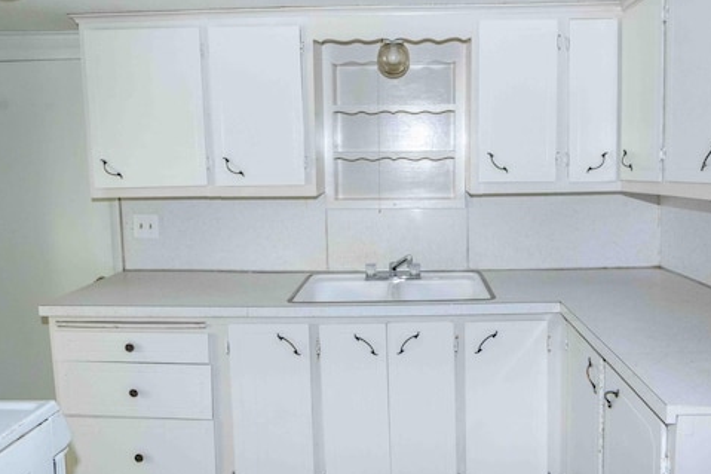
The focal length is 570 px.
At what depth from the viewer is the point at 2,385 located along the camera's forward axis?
3085mm

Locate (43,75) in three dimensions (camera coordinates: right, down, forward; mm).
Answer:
(-1523, -796, 2892)

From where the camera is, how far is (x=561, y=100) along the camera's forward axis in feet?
7.57

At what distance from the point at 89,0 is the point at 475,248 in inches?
76.6

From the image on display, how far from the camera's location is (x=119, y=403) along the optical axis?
237 centimetres

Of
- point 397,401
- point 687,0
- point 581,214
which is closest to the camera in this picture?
point 687,0

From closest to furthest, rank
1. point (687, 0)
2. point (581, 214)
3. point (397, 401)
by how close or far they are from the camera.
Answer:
point (687, 0) → point (397, 401) → point (581, 214)

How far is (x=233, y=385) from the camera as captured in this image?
2.30 metres

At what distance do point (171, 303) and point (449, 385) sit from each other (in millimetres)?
1145

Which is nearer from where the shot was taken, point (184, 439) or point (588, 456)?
point (588, 456)

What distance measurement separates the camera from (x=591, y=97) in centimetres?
230

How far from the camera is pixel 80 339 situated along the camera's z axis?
237 cm

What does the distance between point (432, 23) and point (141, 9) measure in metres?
1.21

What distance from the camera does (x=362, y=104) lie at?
2.73 meters

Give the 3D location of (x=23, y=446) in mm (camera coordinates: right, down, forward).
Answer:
(-653, 413, 1179)

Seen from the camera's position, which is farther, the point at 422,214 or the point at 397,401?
the point at 422,214

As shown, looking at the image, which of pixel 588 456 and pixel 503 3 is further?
pixel 503 3

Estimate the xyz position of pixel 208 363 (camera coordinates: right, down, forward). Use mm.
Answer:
(-576, 498, 2295)

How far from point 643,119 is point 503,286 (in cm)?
86

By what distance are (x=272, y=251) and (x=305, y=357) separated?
2.44ft

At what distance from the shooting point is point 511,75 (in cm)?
231

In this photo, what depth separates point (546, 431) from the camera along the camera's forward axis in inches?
85.9

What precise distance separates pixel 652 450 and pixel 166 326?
1.77 metres
